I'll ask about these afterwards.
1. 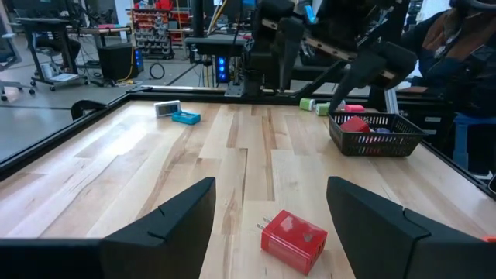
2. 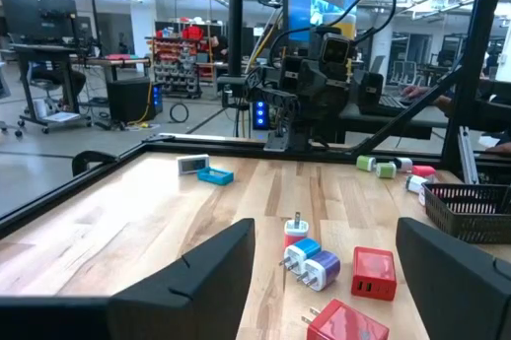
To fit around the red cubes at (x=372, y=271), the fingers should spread 4.5 cm.
